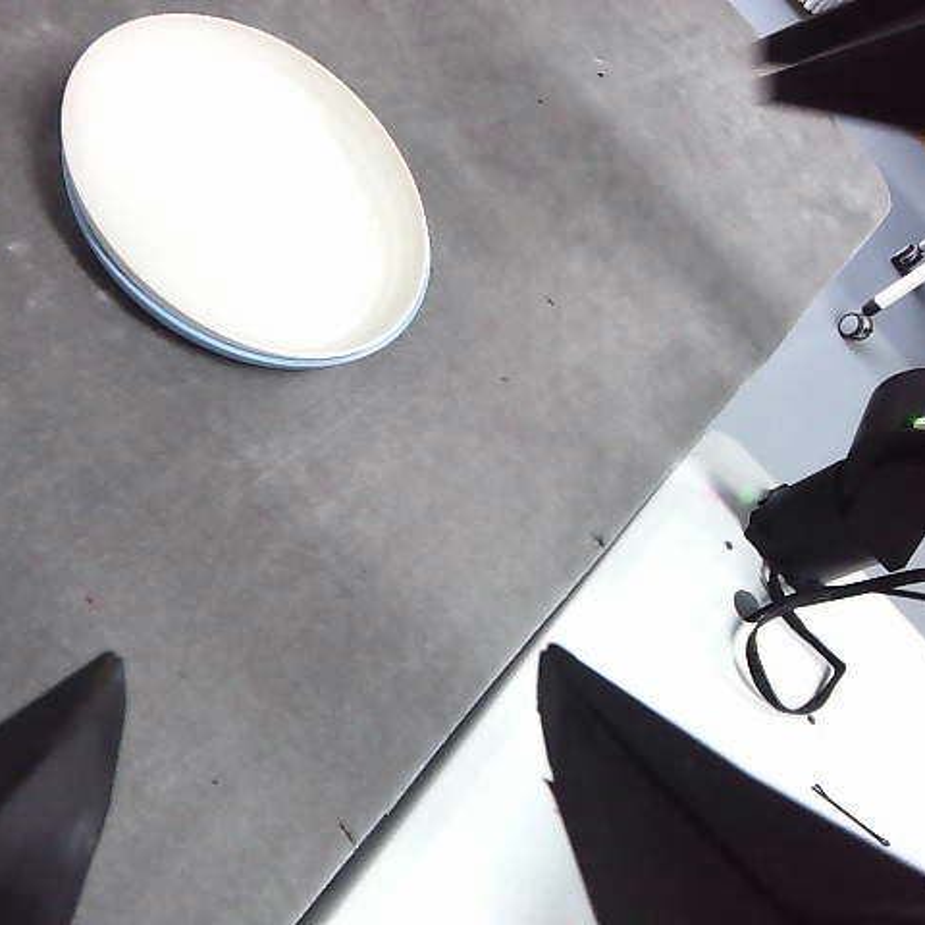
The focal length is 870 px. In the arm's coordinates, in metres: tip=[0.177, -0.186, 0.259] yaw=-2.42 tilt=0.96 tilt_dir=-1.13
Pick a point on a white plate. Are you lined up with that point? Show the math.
White plate: pixel (241, 182)
Going straight down, the gripper lands at: (88, 874)
Offset right in the image ~ 0.030 m
Offset up in the image ~ 0.352 m
Image right, in the arm's axes = (cos(yaw), sin(yaw)) = (cos(-2.42), sin(-2.42)) = (-0.751, -0.661)
Image up, in the arm's axes = (-sin(yaw), cos(yaw)) = (0.661, -0.751)
Move = offset right * image right + offset up * image up = 0.030 * (-0.751, -0.661) + 0.352 * (0.661, -0.751) = (0.210, -0.284) m
Target = tip + move = (0.177, -0.186) + (0.210, -0.284) = (0.387, -0.470) m
Length of the move = sqrt(0.210**2 + (-0.284)**2) = 0.353 m
Lined up (within 0.02 m)? 0.353 >= 0.02, so no
